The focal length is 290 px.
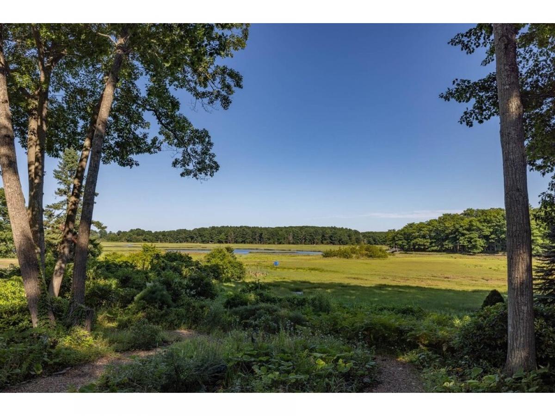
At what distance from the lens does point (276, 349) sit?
4.94 m

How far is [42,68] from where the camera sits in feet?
28.5

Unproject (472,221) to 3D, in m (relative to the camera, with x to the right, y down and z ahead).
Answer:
(44.68, 3.01, 65.62)

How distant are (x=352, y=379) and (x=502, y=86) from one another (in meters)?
5.05

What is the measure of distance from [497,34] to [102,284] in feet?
39.6

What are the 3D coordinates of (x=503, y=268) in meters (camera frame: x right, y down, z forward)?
(29.13, 7.78, 37.00)

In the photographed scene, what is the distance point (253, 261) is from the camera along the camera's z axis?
143 ft

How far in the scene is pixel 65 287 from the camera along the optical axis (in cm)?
885

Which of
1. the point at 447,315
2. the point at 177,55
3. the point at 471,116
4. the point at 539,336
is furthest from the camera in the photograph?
the point at 447,315

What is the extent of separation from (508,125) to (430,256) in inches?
2737

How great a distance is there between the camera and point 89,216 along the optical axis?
6617mm

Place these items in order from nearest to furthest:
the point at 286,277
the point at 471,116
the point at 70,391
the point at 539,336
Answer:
the point at 70,391 → the point at 539,336 → the point at 471,116 → the point at 286,277

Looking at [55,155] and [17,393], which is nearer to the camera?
[17,393]

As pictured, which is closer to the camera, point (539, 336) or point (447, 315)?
point (539, 336)

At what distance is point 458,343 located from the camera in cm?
517

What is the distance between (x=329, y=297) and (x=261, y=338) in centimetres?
1104

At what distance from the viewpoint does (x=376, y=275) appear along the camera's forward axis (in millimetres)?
31391

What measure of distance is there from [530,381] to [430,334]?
261cm

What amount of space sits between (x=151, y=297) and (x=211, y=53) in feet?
24.9

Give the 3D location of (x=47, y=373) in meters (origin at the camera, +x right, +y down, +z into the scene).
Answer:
(-3.57, 2.57, 4.46)

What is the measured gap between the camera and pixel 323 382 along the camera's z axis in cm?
380

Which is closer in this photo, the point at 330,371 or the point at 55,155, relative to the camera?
the point at 330,371

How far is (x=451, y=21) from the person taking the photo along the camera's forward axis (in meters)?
4.52
